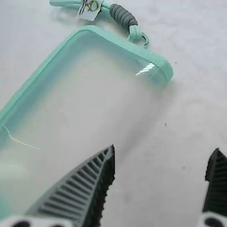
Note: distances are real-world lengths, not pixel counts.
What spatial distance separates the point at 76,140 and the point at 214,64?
0.150 metres

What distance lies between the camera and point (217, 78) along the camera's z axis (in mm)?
185

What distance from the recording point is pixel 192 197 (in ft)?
0.535

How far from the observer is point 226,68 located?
18.5 centimetres

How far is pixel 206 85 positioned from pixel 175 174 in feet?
0.271

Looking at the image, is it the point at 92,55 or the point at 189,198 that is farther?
the point at 92,55

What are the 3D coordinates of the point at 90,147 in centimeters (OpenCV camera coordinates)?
(-2.3, 3.2, 20.9)

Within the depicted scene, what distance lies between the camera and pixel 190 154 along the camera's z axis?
0.566 feet

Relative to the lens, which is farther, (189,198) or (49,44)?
(49,44)

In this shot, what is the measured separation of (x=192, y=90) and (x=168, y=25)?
79mm

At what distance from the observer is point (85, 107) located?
224mm

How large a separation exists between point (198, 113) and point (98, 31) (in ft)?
0.448

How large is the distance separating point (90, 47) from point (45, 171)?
0.140 m

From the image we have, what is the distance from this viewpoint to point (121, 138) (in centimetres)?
20.0

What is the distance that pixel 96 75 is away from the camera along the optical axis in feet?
0.754

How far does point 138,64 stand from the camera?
215mm

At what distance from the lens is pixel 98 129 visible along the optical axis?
212 mm

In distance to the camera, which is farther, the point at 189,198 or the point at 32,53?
the point at 32,53

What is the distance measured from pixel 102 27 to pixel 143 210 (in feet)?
0.648

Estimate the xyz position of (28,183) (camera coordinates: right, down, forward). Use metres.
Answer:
(-0.085, 0.071, 0.221)

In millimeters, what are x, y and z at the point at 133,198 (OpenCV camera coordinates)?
(17, 72, 181)
